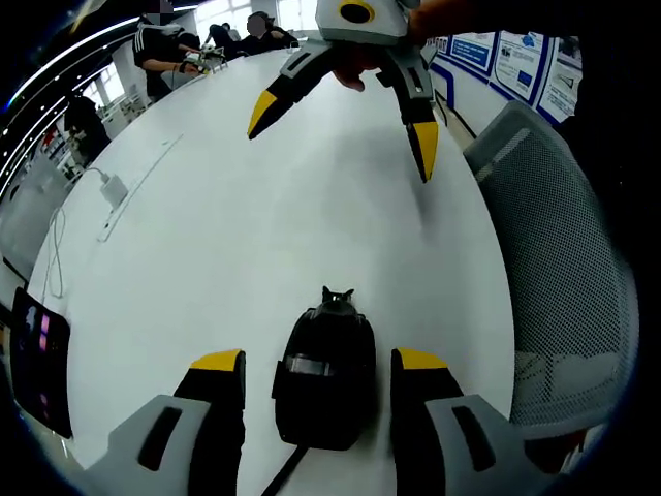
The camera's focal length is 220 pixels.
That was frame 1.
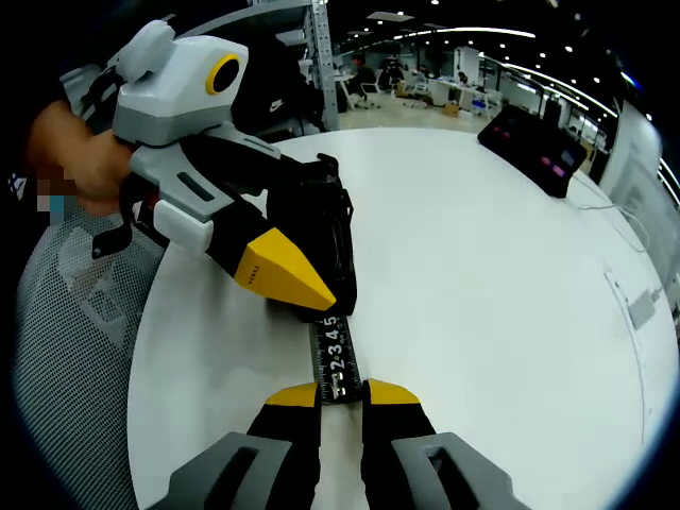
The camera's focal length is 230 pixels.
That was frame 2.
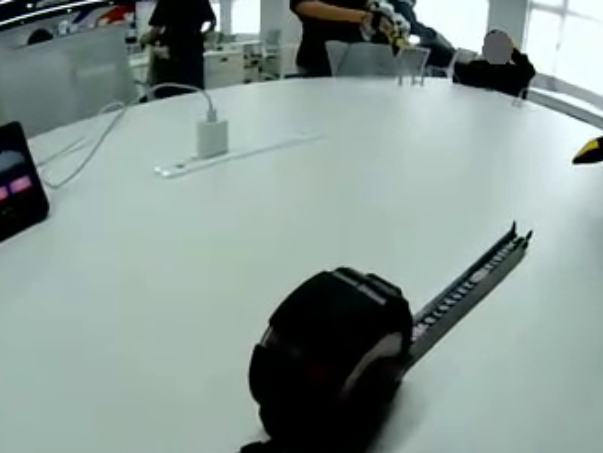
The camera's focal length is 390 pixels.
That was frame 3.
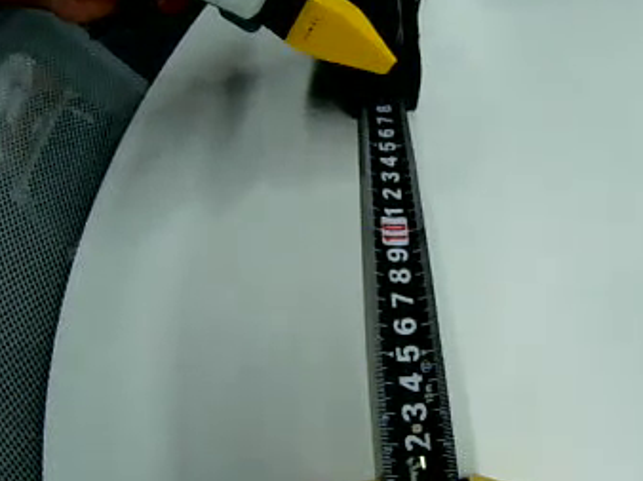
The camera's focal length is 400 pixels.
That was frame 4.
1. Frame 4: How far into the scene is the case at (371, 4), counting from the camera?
0.185 meters
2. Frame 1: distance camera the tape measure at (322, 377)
0.085 meters
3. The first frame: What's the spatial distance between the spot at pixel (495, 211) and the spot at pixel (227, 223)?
0.378 meters
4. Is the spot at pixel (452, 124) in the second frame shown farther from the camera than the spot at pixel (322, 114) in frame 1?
Yep
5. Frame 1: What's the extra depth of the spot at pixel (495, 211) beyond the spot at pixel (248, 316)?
0.080 meters
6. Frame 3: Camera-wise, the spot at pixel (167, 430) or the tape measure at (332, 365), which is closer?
The tape measure at (332, 365)
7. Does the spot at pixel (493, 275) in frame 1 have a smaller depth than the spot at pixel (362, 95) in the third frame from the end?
Yep
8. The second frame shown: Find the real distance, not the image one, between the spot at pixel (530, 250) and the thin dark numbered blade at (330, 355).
0.224 meters
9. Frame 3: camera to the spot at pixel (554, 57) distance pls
4.384 meters
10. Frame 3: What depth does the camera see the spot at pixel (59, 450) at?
0.164 meters
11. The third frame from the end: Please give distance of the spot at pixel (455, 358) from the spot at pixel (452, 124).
3.371 meters
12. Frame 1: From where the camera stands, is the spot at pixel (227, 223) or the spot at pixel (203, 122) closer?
The spot at pixel (227, 223)
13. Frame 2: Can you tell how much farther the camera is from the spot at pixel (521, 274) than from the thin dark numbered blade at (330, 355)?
0.032 meters
